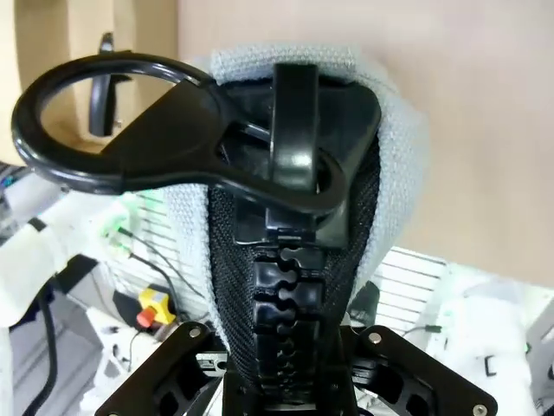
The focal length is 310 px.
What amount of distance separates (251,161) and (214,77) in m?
0.032

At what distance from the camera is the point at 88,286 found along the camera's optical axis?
6.780 ft

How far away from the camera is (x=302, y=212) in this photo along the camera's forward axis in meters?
0.065

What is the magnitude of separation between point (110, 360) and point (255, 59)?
1.060m

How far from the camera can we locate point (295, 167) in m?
0.066

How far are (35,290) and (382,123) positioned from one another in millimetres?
580

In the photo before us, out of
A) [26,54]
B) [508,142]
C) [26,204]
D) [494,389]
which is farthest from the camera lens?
[26,204]

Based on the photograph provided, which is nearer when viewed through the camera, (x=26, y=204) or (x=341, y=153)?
(x=341, y=153)

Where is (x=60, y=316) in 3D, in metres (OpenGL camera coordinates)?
(-2.165, -1.013, -2.518)

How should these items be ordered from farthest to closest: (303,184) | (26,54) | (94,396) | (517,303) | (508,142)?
(94,396), (517,303), (26,54), (508,142), (303,184)

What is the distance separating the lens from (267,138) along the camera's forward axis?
0.072 meters

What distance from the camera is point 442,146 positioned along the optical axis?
23.9cm

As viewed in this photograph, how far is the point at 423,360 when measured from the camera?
3.58 inches

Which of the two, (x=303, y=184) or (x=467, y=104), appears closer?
(x=303, y=184)

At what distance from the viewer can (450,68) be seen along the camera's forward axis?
0.204m

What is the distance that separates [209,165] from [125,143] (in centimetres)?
2.2

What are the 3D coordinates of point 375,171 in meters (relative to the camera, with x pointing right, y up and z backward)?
(0.025, 0.011, -0.078)

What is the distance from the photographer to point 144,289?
0.733 metres

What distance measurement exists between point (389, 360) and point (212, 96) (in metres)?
0.098

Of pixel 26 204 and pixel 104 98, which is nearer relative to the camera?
pixel 104 98

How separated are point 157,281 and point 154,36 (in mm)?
614

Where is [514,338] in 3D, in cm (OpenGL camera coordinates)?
(34.5, -17.8, -33.8)

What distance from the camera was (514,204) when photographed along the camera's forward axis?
9.27 inches
